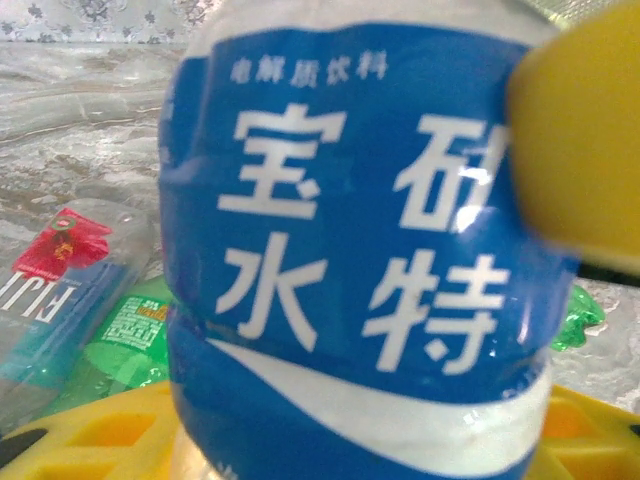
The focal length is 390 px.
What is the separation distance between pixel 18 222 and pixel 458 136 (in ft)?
1.09

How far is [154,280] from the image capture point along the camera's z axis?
23.2cm

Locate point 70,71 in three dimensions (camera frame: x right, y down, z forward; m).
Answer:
(-0.256, -0.170, 0.390)

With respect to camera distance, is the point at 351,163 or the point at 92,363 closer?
the point at 351,163

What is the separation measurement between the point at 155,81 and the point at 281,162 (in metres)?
0.44

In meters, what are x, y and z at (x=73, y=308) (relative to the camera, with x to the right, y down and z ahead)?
(-0.134, 0.036, 0.207)

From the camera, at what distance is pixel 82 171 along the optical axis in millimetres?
324

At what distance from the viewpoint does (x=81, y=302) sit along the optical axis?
211 mm

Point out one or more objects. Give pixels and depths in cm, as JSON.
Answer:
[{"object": "blue-labelled bottle", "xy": [360, 250], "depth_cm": 4.9}]

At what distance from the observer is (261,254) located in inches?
2.04

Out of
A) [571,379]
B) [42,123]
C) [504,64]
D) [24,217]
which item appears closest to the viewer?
[504,64]

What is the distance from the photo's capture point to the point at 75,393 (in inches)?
7.31

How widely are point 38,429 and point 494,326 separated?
0.240ft

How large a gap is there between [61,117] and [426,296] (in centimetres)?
41.0

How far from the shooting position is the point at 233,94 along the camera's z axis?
5.4cm

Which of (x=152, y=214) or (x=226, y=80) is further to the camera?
(x=152, y=214)

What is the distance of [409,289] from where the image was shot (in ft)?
0.16

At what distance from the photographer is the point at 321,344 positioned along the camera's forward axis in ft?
0.16
